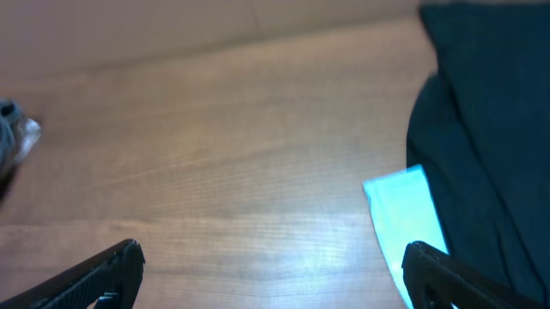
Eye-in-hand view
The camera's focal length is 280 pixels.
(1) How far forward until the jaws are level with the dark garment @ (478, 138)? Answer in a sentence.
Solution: The approach-axis offset between the TCP and the dark garment @ (478, 138) is 28.4 centimeters.
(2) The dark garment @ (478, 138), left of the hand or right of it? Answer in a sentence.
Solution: With the gripper as reference, the dark garment @ (478, 138) sits to the right.
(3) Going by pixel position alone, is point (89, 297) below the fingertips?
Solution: Yes.
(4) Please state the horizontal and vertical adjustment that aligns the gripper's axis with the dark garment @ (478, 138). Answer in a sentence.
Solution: In the gripper's own frame, pointing the fingers straight at the dark garment @ (478, 138) calls for a shift of 28.0 centimeters to the right and 6.8 centimeters down.
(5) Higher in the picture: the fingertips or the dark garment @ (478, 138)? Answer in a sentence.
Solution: In the picture, the dark garment @ (478, 138) appears higher than the fingertips.
